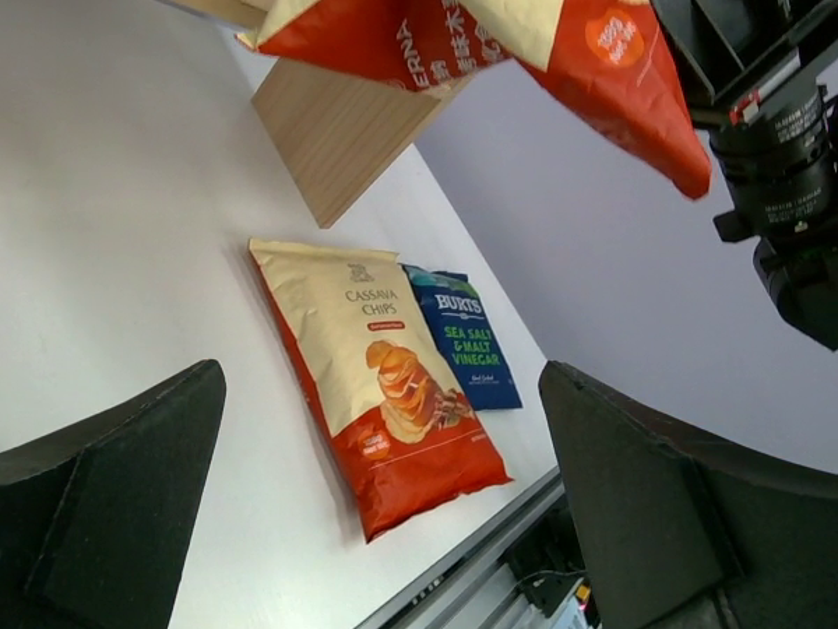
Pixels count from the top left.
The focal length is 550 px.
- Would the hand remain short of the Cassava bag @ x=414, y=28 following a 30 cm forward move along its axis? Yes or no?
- no
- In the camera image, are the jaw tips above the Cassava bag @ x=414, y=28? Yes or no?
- No.
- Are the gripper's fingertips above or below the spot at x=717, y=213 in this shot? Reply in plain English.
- In the shot, the gripper's fingertips are below the spot at x=717, y=213.
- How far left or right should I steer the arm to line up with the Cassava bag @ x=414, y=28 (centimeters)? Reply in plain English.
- It's 1.1 cm to the right.
